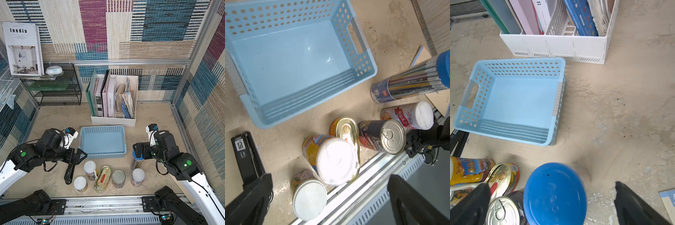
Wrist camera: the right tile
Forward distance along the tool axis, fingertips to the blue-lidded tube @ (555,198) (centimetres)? approx. 2.4cm
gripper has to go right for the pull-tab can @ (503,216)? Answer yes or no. no
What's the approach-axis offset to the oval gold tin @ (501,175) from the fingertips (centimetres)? approx. 17.4cm
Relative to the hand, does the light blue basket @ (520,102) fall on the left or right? left
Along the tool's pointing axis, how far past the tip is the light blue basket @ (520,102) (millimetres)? approx. 346mm
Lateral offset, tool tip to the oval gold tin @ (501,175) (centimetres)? left: 12.7cm
